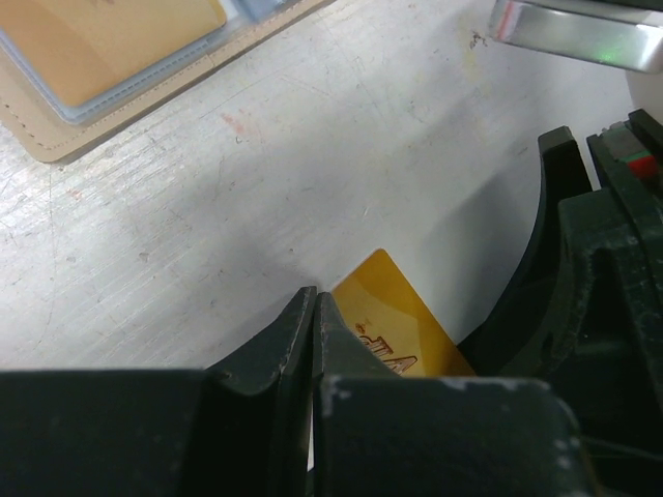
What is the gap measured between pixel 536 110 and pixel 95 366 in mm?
197

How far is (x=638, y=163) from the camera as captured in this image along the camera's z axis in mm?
100

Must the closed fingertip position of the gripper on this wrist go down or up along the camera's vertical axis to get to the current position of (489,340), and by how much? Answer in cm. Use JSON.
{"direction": "down", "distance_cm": 2.1}

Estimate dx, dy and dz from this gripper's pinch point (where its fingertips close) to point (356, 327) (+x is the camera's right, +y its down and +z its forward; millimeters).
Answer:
(16, 12, 12)

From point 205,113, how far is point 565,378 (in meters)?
0.14

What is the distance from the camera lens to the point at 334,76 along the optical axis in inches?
5.63

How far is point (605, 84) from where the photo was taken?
18.5 cm

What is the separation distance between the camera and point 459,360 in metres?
0.18

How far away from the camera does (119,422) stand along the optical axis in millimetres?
31

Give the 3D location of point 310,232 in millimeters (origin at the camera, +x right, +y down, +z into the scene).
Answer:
(-7, -8, 149)

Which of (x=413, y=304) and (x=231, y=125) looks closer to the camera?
(x=231, y=125)

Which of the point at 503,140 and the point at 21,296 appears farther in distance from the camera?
the point at 503,140

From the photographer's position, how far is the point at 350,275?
15.7 cm

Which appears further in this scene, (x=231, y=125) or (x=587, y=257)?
(x=231, y=125)

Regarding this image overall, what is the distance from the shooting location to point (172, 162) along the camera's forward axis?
5.11 inches

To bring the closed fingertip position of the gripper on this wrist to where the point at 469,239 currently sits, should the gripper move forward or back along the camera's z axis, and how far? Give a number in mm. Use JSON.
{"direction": "forward", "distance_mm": 24}

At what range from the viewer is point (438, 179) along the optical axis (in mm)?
163

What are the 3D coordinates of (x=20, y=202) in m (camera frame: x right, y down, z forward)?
(-0.090, -0.015, 0.118)

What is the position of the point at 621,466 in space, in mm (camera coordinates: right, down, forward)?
(94, 69, 130)

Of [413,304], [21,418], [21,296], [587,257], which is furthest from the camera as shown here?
[413,304]

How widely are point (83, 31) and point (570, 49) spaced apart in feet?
0.40

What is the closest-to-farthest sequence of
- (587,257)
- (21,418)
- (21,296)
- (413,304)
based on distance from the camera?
(21,418) < (587,257) < (21,296) < (413,304)

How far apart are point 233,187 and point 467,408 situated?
11.9cm

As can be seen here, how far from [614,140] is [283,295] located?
113 mm

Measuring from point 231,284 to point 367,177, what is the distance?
0.207ft

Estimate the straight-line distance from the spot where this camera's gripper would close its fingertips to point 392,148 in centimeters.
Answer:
6.4

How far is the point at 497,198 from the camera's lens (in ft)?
0.57
